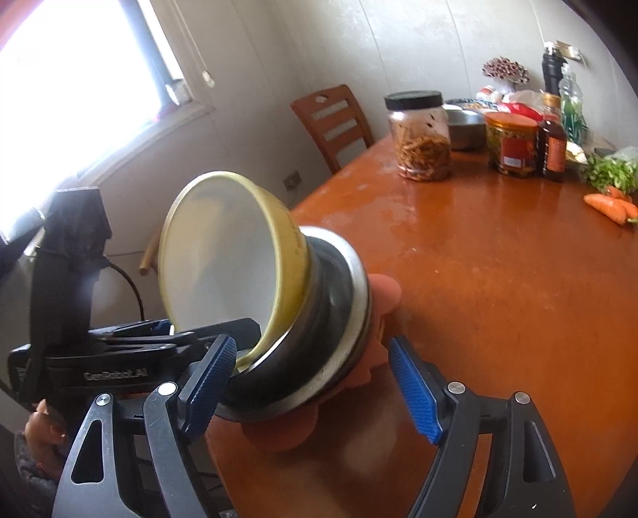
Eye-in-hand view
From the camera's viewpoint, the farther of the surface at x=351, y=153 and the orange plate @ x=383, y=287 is the surface at x=351, y=153.
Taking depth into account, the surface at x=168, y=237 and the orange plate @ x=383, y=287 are 16cm apart.
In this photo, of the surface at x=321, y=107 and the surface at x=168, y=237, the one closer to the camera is the surface at x=168, y=237.
